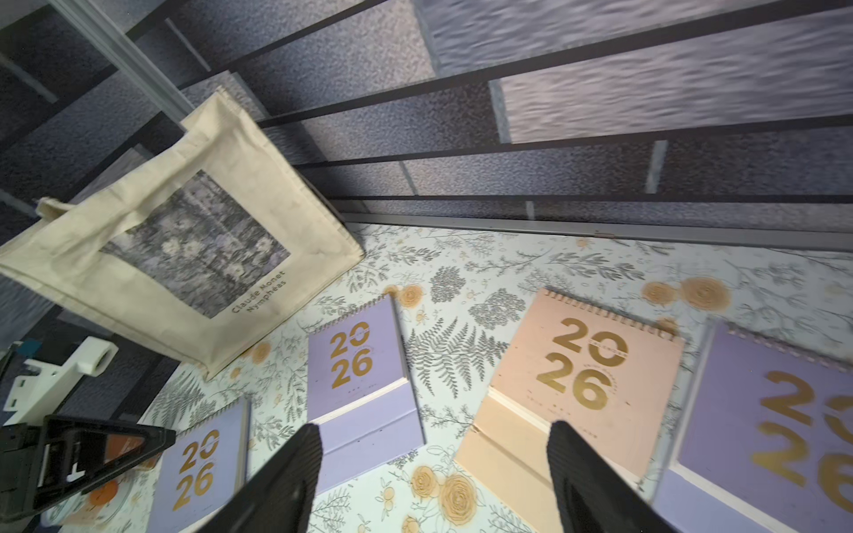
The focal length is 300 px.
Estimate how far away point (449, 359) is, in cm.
39.1
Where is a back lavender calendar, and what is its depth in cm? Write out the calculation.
Position in the image: (362, 409)
Opposite edges: (337, 320), (371, 468)
Span in pixels = sqrt((371 - 337)**2 + (468 - 320)**2) = 152 px
Physical span ~ 20.5 cm
Distance = focal length * physical span / span in pixels = 300 * 20.5 / 152 = 40.5 cm
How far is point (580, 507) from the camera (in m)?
0.078
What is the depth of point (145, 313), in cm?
46.0
